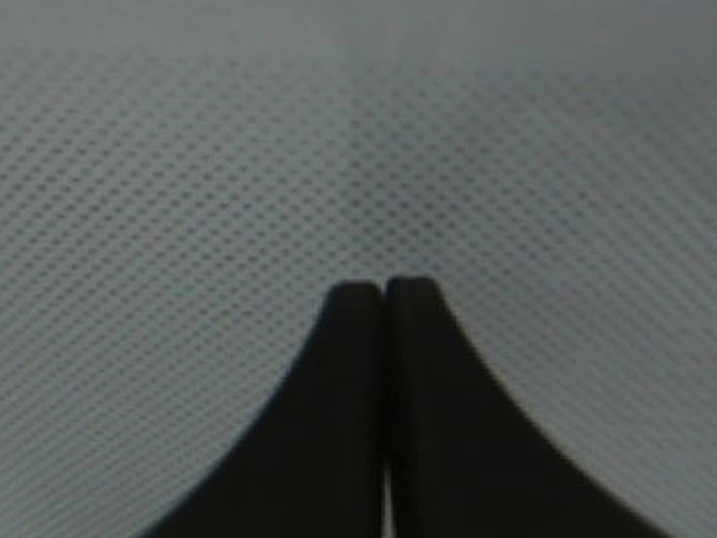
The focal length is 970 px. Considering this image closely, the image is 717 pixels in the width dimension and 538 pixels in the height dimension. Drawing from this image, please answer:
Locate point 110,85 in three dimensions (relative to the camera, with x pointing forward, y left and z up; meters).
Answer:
(0.151, 0.039, 0.029)

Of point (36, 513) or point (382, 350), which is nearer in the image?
point (382, 350)

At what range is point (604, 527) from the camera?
0.070m

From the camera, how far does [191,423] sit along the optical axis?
0.626ft

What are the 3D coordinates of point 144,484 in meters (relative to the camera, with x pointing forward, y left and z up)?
(0.203, 0.043, -0.043)

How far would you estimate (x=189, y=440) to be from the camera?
19.4 cm

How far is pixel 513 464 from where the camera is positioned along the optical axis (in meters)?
0.080

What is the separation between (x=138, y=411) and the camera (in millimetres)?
191

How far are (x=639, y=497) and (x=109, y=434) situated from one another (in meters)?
0.102

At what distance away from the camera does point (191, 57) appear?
147 mm

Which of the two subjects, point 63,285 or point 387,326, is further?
point 63,285

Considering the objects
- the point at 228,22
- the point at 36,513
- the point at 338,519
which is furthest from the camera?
the point at 36,513

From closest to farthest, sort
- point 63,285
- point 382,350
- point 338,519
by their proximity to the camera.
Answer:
point 338,519 < point 382,350 < point 63,285

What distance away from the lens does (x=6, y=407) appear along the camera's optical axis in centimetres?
19.6

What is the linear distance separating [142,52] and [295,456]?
0.086 meters

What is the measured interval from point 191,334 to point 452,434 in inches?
3.98

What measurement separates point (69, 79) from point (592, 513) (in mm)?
112

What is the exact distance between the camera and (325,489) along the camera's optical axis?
7.7 centimetres

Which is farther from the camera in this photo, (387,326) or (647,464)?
(647,464)

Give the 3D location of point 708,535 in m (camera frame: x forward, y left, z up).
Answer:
(0.188, -0.066, -0.050)

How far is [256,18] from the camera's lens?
142mm

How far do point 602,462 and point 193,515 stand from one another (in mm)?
123

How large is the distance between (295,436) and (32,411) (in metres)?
0.125
